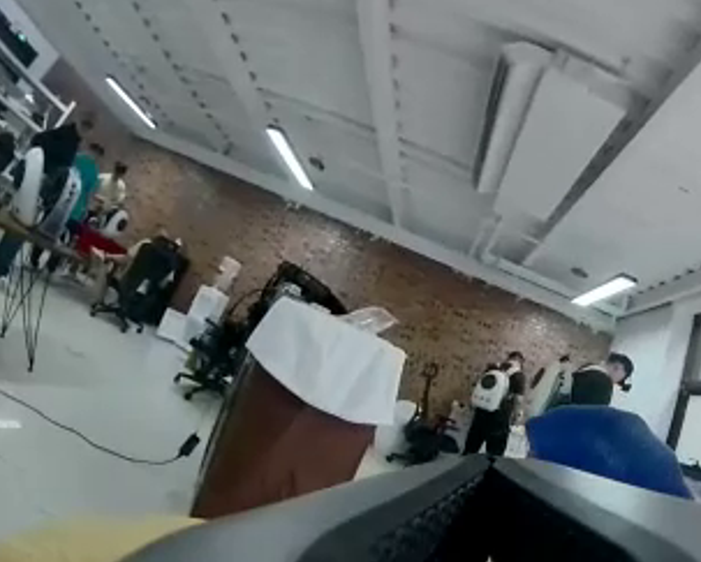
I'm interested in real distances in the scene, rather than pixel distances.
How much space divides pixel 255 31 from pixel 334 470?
11.347 ft

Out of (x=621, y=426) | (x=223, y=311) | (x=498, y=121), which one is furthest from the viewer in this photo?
(x=223, y=311)

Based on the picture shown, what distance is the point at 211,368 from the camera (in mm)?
3440

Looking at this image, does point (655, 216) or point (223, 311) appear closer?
point (655, 216)

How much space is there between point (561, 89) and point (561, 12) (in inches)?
17.10

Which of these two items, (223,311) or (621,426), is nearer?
(621,426)

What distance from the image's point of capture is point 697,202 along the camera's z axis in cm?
169.3

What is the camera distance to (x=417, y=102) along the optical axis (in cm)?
271.6

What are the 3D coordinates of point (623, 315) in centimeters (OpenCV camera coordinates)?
(357.4, 47.1, 366.1)

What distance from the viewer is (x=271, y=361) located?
37.08 inches

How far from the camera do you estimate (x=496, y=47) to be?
1.810 metres

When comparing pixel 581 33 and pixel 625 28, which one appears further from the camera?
pixel 581 33

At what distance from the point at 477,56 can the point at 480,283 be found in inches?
122.48

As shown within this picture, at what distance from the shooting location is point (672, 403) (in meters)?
2.360

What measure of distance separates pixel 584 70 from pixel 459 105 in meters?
1.146

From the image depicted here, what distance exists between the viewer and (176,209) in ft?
18.083

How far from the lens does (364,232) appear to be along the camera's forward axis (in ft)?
16.527

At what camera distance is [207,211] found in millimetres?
5423

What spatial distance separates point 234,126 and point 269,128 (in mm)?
1513

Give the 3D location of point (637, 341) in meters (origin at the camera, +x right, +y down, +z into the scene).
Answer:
(3.363, 0.748, 3.177)

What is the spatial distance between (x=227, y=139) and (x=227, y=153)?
22.7cm

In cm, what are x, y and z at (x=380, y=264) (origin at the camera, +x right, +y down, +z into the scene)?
(39.8, -22.4, 484.5)

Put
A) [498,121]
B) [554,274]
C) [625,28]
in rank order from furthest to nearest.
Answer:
[554,274], [498,121], [625,28]
